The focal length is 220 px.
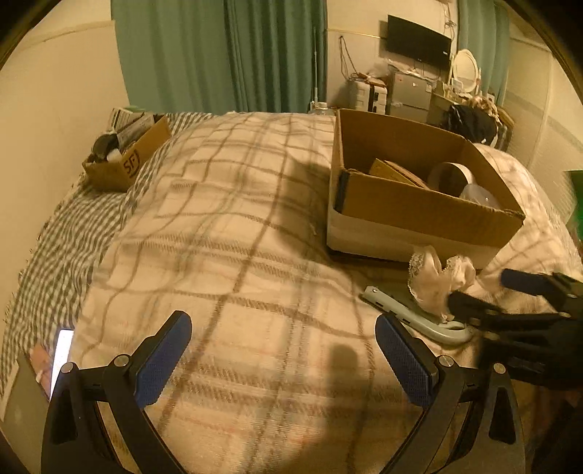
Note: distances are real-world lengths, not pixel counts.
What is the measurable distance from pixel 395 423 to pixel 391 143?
1.093 ft

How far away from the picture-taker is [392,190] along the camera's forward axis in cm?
14.9

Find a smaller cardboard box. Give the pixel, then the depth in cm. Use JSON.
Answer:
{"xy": [124, 157], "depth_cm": 34.7}

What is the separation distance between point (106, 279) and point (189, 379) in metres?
0.139

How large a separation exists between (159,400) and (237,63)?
2.411 metres

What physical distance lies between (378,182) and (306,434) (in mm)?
164

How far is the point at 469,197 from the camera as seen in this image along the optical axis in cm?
17.6

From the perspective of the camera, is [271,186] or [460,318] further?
[271,186]

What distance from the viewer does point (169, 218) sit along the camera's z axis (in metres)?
0.198

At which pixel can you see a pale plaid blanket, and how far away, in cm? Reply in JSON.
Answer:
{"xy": [233, 226], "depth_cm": 18.6}

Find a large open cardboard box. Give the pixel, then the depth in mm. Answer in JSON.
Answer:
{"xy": [419, 215], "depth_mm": 157}

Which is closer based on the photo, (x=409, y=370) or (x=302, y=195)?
(x=409, y=370)

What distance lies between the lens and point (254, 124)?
37.1cm

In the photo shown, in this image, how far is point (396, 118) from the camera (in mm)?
247

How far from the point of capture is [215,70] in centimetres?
133.0

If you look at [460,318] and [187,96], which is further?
[187,96]

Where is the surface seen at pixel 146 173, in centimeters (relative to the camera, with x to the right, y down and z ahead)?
(-24.7, -13.8, 33.5)

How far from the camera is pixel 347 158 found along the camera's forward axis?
1.023 feet

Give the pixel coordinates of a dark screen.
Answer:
[419,40]

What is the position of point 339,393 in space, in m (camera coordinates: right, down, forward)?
(0.030, 0.076, 0.098)

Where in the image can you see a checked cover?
(73,233)

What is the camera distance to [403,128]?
25.5 cm
